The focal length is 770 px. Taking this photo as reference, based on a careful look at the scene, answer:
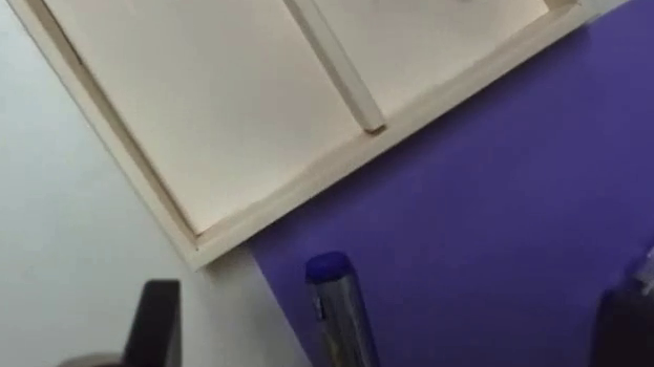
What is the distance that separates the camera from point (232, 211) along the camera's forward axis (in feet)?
1.003

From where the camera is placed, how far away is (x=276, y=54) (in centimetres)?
30.5

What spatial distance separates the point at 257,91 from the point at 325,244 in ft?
0.223

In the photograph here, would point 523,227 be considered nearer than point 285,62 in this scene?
No

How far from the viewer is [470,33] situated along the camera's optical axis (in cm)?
31.6

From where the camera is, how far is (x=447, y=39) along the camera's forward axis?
0.315 metres

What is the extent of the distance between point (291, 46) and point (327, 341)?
0.118 metres

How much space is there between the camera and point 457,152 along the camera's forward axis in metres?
0.321

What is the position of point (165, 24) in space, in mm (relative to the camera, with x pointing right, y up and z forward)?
(-63, 62, 298)

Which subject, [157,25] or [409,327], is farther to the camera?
[409,327]

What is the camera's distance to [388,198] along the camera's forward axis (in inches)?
12.54

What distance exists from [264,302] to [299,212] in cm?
4.0

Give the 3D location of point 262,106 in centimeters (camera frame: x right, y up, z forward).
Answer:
(-2.6, 3.0, 30.6)

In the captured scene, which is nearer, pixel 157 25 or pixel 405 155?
pixel 157 25

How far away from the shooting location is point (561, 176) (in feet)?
1.077

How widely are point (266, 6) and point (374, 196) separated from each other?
8.7 cm

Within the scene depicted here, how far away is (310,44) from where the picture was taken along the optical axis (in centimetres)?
30.7

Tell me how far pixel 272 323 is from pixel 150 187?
0.262 ft

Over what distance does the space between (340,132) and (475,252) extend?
75 millimetres

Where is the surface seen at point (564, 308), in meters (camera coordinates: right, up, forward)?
(0.098, -0.053, 0.333)

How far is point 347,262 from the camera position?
1.014 feet
